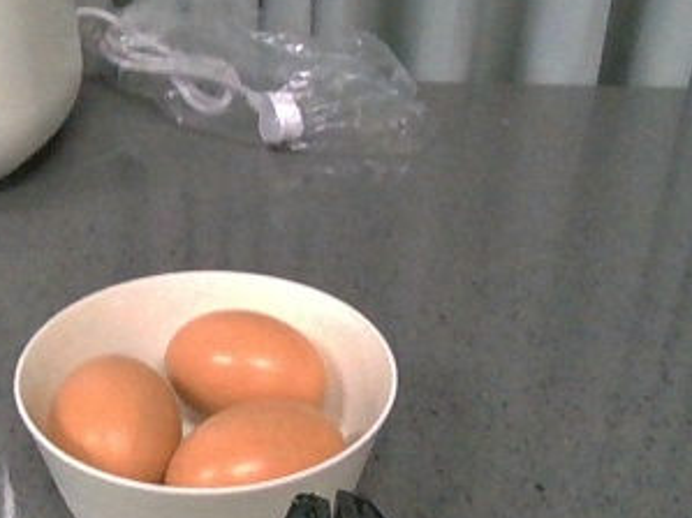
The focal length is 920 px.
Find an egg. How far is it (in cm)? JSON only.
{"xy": [116, 412], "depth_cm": 27.8}
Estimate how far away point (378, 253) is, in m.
0.459
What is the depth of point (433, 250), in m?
0.462
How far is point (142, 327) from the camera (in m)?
0.332
